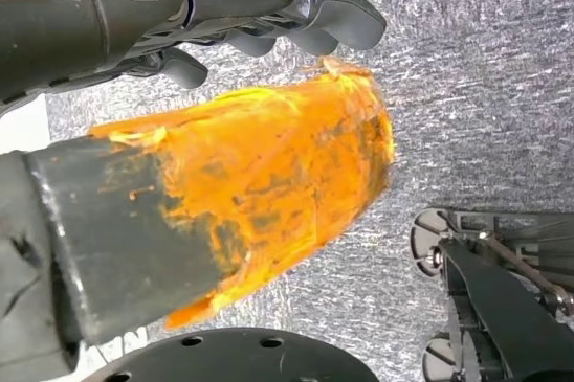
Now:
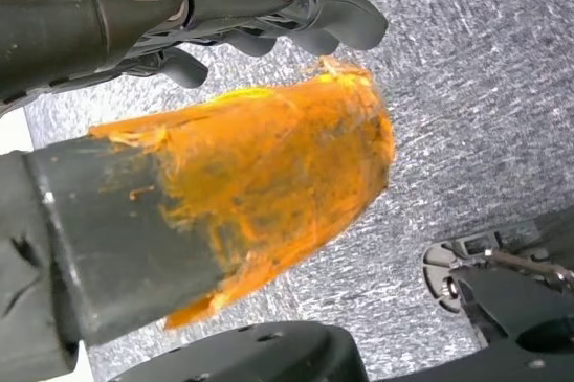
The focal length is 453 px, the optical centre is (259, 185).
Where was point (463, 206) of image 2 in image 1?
[471, 180]
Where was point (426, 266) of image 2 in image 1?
[416, 227]
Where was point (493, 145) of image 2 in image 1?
[524, 129]
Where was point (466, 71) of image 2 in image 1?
[525, 42]
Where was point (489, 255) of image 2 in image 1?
[483, 239]
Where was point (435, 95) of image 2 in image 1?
[482, 59]
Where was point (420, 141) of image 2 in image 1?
[450, 103]
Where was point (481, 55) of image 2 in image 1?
[547, 30]
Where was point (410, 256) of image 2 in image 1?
[401, 212]
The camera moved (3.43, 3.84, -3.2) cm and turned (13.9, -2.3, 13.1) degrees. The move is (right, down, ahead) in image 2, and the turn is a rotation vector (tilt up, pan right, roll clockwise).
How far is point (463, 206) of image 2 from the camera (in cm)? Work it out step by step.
Match in image 1: (471, 180)
Lens distortion: small
With the camera's turn undone = (471, 180) rotated by (-13.9, 2.3, -13.1) degrees = (503, 239)
Disparity in x = 503 - 463 = 40 px
Pixels from centre = 503 - 259 = 244 px
Depth = (focal length × move right - pixels from centre × move ahead) / disparity = (453 × 3.43 - 244 × (-3.2)) / 40 = (1553.79 - (-780.8)) / 40 = 2334.59 / 40 = 58.4 cm
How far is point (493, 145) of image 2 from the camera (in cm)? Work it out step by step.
Match in image 1: (524, 129)
Lens distortion: small
With the camera's turn undone = (524, 129) rotated by (-13.9, 2.3, -13.1) degrees = (537, 177)
Disparity in x = 537 - 493 = 44 px
Pixels from centre = 537 - 259 = 278 px
Depth = (focal length × move right - pixels from centre × move ahead) / disparity = (453 × 3.43 - 278 × (-3.2)) / 44 = (1553.79 - (-889.6)) / 44 = 2443.39 / 44 = 55.5 cm
